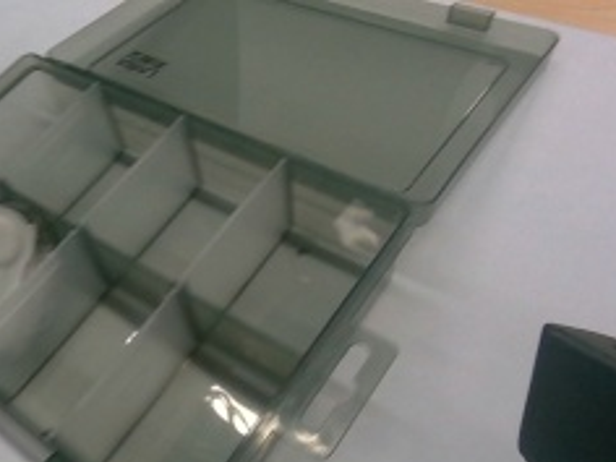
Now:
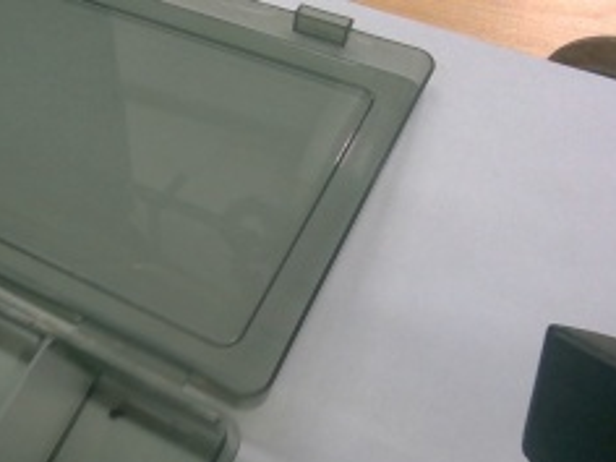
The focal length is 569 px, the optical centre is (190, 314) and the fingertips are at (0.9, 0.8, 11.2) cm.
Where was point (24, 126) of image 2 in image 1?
[244, 70]
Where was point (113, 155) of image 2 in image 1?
[304, 92]
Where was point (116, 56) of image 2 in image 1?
[309, 34]
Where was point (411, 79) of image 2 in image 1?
[535, 53]
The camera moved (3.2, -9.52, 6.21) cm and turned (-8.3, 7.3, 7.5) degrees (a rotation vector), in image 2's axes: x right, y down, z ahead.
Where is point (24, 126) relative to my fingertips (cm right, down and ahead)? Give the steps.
Same point in image 1: (244, 70)
Lens distortion: small
Corrected for the turn = (244, 70) rotated by (8.3, -7.3, -7.5) degrees = (132, -35)
Disparity in y = -35 − 126 = -161 px
Pixels from centre = -35 − 314 = -349 px
Depth = (focal length × move down − pixels from centre × move ahead) ÷ disparity = (569 × (-9.52) − (-349) × 6.21) ÷ (-161) = (-5416.88 − (-2167.29)) ÷ (-161) = -3249.59 ÷ (-161) = 20.2 cm
Right of the camera = (x − centre x) × depth ÷ focal length = (24 − 190) × 20.2 ÷ 569 = -5.9 cm
Down from the camera = (y − centre y) × depth ÷ focal length = (126 − 314) × 20.2 ÷ 569 = -6.7 cm
From the fingertips = (right, down, depth) − fingertips = (-5.9, -6.7, 20.2) − (0.9, 0.8, 11.2) = (-6.8, -7.5, 9.0) cm
Is that point where the fingertips would close? no
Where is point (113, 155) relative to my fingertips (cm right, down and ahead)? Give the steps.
Same point in image 1: (304, 92)
Lens distortion: small
Corrected for the turn = (304, 92) rotated by (8.3, -7.3, -7.5) degrees = (199, -14)
Disparity in y = -14 − 155 = -169 px
Pixels from centre = -14 − 314 = -328 px
Depth = (focal length × move down − pixels from centre × move ahead) ÷ disparity = (569 × (-9.52) − (-328) × 6.21) ÷ (-169) = (-5416.88 − (-2036.88)) ÷ (-169) = -3380 ÷ (-169) = 20.0 cm
Right of the camera = (x − centre x) × depth ÷ focal length = (113 − 190) × 20.0 ÷ 569 = -2.7 cm
Down from the camera = (y − centre y) × depth ÷ focal length = (155 − 314) × 20.0 ÷ 569 = -5.6 cm
From the fingertips = (right, down, depth) − fingertips = (-2.7, -5.6, 20.0) − (0.9, 0.8, 11.2) = (-3.6, -6.4, 8.8) cm
Is that point where the fingertips would close? no
